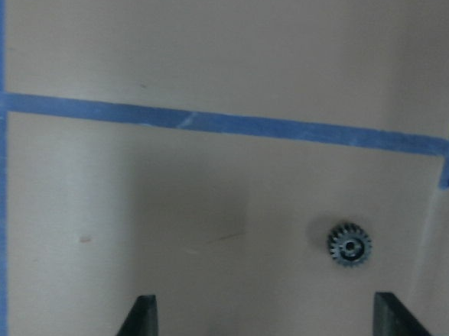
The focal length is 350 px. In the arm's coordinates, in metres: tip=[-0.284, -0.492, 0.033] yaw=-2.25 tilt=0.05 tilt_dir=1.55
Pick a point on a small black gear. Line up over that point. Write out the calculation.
Small black gear: at (349, 243)
Going straight down, the gripper lands at: (261, 265)
Offset right in the image ≈ 0.047 m
Offset up in the image ≈ 0.015 m
Image right, in the arm's axes = (cos(yaw), sin(yaw)) = (cos(-2.25), sin(-2.25)) = (-0.628, -0.778)
Image up, in the arm's axes = (-sin(yaw), cos(yaw)) = (0.778, -0.628)
Move = offset right × image right + offset up × image up = 0.047 × (-0.628, -0.778) + 0.015 × (0.778, -0.628) = (-0.018, -0.046) m
Goal = tip + move = (-0.284, -0.492) + (-0.018, -0.046) = (-0.302, -0.538) m
Length of the move = √((-0.018)² + (-0.046)²) = 0.049 m
Lined up already (within 0.02 m)? 0.049 ≥ 0.02, so no
